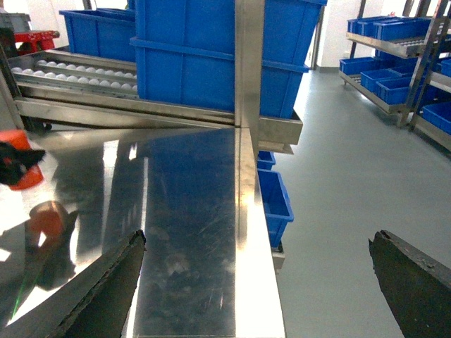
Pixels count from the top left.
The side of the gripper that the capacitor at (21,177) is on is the left.
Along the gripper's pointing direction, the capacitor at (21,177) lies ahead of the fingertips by twenty-six centimetres.
